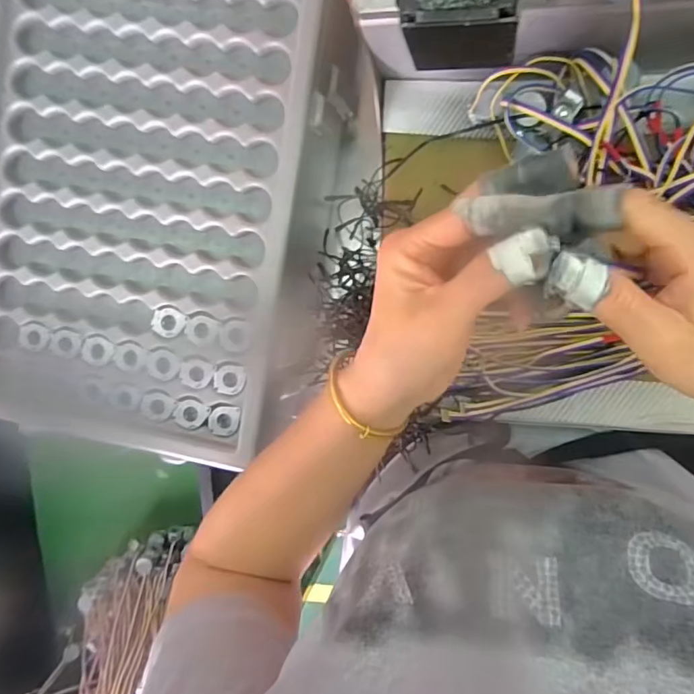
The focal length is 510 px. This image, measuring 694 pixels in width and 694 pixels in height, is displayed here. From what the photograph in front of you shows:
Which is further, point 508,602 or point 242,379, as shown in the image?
point 242,379

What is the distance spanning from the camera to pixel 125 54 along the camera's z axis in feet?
1.42

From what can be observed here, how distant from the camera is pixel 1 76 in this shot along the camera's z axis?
442 millimetres

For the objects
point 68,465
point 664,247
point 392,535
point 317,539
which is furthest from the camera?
point 68,465

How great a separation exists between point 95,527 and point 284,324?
725 millimetres

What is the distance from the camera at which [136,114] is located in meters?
0.42

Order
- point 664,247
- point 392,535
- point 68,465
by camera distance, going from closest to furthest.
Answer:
point 664,247 < point 392,535 < point 68,465

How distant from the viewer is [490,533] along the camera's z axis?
24.3 centimetres

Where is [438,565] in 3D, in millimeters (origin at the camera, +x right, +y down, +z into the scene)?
(43, 100, 238)

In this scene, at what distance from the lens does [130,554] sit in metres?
0.85

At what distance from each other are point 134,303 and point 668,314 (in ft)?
1.32

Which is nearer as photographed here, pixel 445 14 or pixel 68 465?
pixel 445 14

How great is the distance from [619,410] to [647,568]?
0.668 ft

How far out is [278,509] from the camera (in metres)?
0.31

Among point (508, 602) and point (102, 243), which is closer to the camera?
point (508, 602)

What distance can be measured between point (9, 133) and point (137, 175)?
0.13 meters

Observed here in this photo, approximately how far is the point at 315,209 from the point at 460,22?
23.9 cm

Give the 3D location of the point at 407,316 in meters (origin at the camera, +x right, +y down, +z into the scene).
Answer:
(0.028, -0.014, 0.226)

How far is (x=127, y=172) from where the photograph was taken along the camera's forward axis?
0.44m

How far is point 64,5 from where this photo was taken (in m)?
0.43

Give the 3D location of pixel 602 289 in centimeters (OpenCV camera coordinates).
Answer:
(10.2, -2.3, 19.4)

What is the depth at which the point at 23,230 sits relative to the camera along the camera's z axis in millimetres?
468

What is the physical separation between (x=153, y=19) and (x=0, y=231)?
225 millimetres
